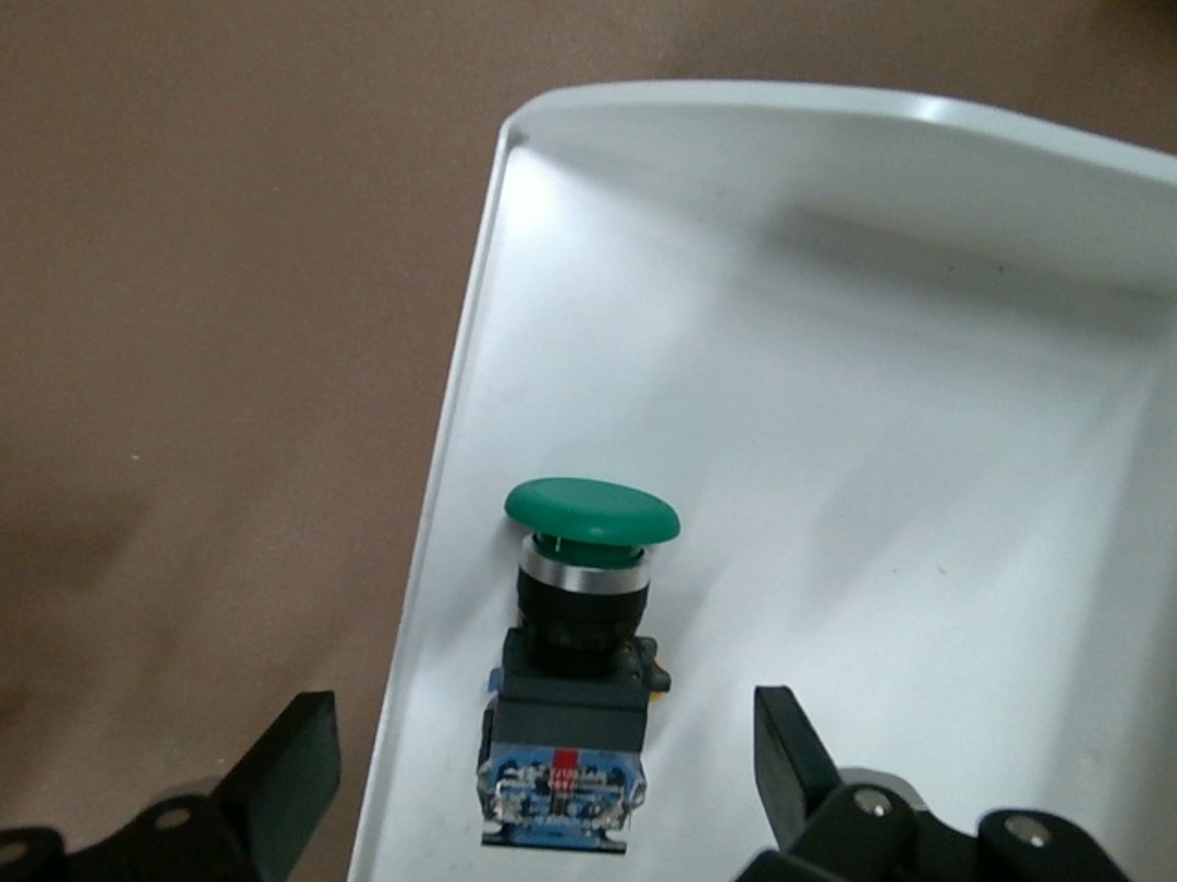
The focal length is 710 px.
how long is the green-capped push button
Reply in plain English. -> Along its longest axis, the green-capped push button measures 4.7 centimetres.
